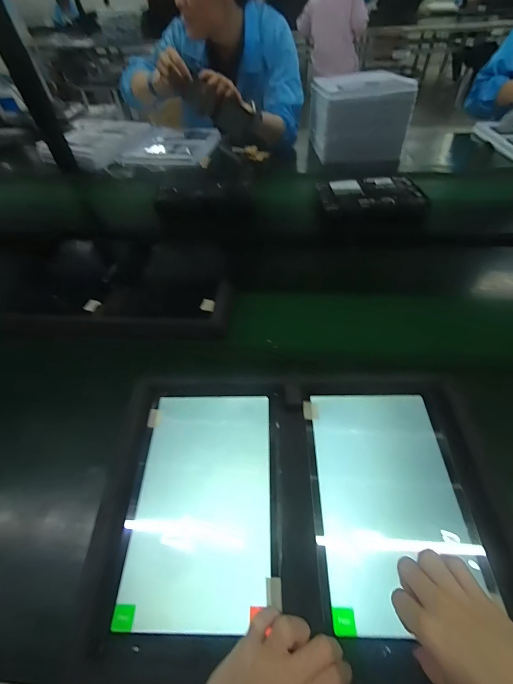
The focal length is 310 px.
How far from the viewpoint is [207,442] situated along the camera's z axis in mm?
389

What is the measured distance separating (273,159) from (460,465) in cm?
114.3

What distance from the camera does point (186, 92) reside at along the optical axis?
75.4cm

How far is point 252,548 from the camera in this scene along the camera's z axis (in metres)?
0.321

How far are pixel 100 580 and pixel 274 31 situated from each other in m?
1.322

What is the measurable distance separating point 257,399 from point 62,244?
592 millimetres

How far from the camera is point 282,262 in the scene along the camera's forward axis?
2.451 feet

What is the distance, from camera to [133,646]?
28.2 centimetres

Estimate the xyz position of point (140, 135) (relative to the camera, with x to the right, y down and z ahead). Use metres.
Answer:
(-0.421, -0.749, 1.115)

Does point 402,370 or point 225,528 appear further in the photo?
point 402,370

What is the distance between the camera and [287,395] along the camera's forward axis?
1.314 ft

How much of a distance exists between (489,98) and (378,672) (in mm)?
1558

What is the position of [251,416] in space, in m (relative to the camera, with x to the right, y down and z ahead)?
(-0.006, 0.098, 0.403)

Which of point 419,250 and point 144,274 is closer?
point 144,274

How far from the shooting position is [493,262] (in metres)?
0.776

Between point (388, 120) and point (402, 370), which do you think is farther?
point (388, 120)

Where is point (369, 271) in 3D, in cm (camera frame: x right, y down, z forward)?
(27.1, -17.0, 74.0)

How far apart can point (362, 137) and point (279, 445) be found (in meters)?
0.934

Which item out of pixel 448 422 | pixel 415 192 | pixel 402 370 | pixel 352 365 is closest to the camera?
pixel 448 422

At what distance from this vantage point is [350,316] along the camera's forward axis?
0.556 metres

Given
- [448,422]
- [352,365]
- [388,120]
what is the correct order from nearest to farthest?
1. [448,422]
2. [352,365]
3. [388,120]

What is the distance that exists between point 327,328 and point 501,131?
1.011 meters

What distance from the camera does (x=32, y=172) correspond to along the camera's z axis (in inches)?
51.57
